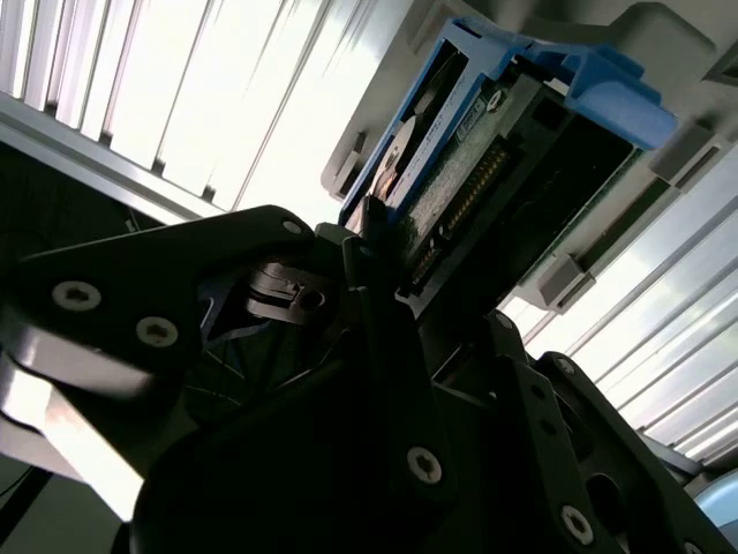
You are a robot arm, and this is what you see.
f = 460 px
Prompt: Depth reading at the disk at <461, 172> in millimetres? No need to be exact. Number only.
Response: 119

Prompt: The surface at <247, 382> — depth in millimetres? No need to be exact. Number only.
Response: 1542

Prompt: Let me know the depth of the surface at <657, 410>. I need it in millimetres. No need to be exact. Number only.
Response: 412

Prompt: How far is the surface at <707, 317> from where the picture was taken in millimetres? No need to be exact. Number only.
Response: 358

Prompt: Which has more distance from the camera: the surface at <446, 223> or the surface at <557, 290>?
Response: surface at <557, 290>

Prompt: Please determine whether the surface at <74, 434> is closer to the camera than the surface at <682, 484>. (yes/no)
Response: Yes

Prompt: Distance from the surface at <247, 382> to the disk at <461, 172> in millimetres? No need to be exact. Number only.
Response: 1538

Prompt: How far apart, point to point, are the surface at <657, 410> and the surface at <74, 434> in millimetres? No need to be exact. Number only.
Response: 474

